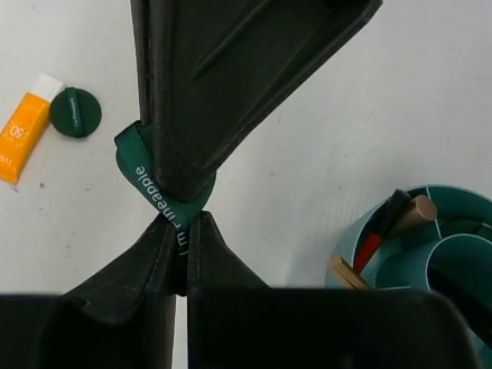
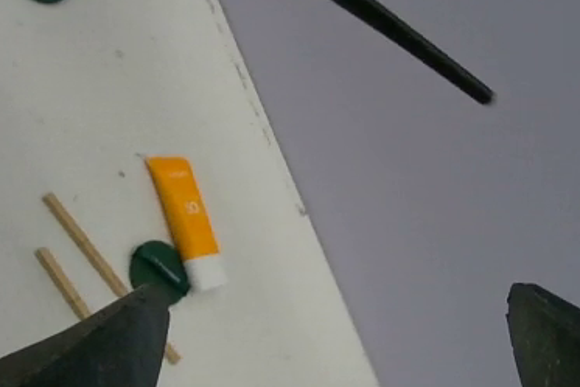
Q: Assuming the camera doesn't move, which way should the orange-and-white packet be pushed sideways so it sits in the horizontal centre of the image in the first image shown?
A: right
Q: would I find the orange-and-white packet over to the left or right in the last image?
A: left
